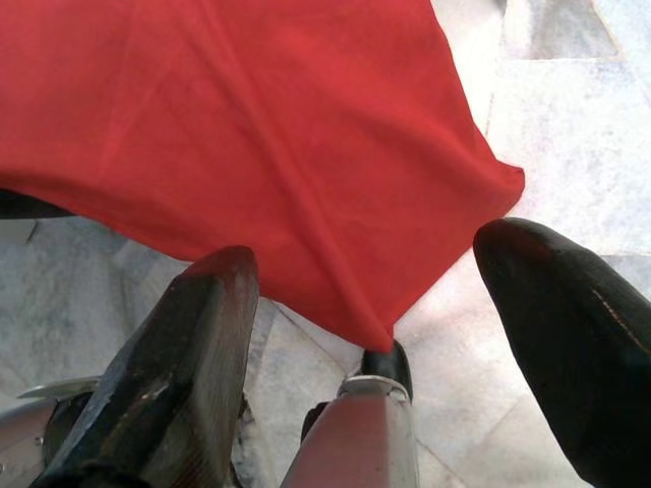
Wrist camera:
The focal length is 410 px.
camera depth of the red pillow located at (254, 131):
31.9 centimeters.
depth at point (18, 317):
79.5 centimeters.
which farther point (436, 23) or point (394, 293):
Point (394, 293).
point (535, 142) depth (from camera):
61.0 centimeters.
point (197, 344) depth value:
6.0 centimeters.
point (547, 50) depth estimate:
61.3 centimeters.
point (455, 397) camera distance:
60.9 centimeters.
